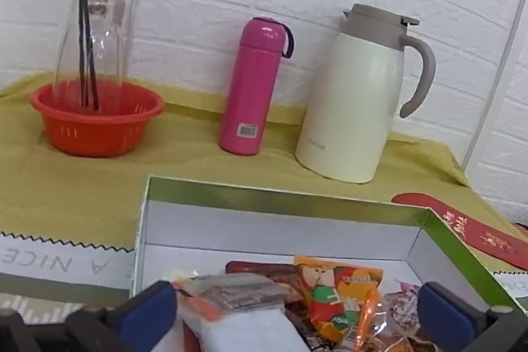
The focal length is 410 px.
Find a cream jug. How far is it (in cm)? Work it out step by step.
Position in the image: (357, 97)
Edges: (328, 178), (403, 15)
Size in the image = √((403 - 328)² + (178 - 15)²) = 179 px
Actual size ≈ 26.3 cm
Depth = focal length × actual size / size in the image = 410 × 26.3 / 179 = 60.2 cm
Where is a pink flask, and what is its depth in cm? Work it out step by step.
Position in the image: (250, 86)
Edges: (238, 155), (273, 20)
Size in the image = √((273 - 238)² + (155 - 20)²) = 139 px
Actual size ≈ 20.1 cm
Depth = focal length × actual size / size in the image = 410 × 20.1 / 139 = 59.3 cm
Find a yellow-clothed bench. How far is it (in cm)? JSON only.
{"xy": [19, 173], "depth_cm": 36.9}
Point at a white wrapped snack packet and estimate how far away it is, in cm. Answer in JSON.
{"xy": [253, 348], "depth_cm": 21.8}
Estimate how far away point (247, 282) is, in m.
0.281
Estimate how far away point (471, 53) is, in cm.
68.8
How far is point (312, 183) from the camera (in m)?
0.573
